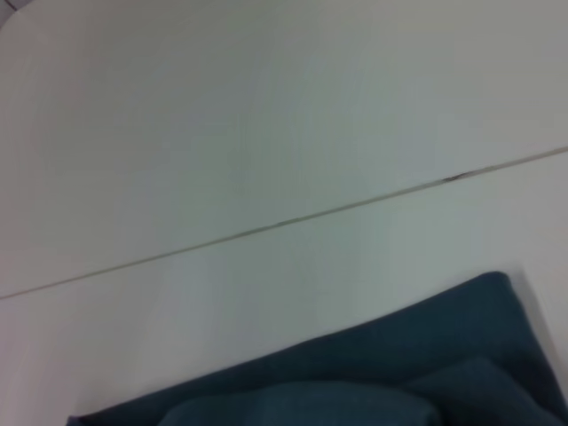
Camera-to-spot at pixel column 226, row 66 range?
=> It's about 0.495m away.
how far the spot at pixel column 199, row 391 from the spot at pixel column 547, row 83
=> My estimate is 0.266m.
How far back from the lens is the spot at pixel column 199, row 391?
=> Depth: 0.312m.
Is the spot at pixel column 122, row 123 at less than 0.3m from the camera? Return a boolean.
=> False
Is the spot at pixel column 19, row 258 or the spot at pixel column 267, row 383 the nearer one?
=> I'd say the spot at pixel column 267, row 383.
